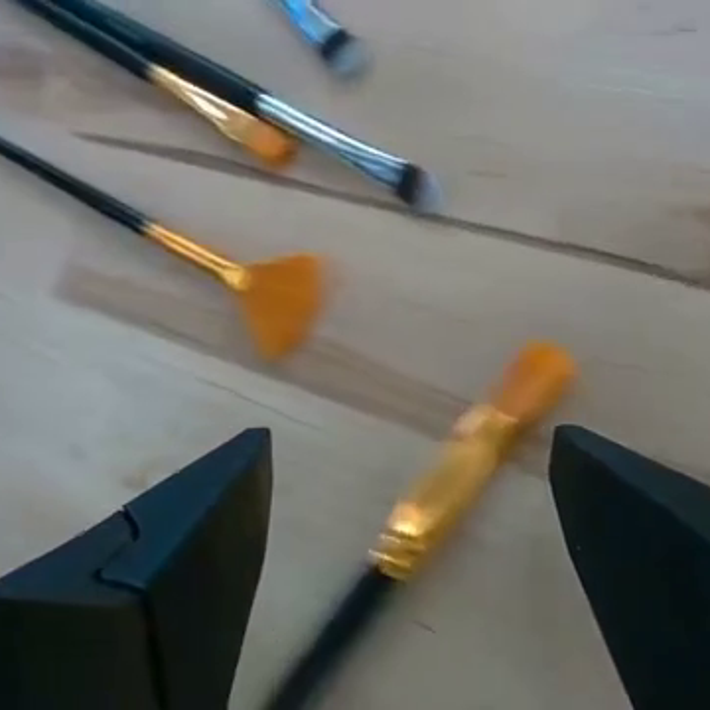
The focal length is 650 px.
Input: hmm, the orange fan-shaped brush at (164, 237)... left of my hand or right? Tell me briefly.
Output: For the orange fan-shaped brush at (164, 237), it's left.
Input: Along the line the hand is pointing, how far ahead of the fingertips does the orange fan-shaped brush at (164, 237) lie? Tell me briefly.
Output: Close to 6.4 centimetres.
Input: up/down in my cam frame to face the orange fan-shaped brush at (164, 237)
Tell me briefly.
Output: In the picture, up.
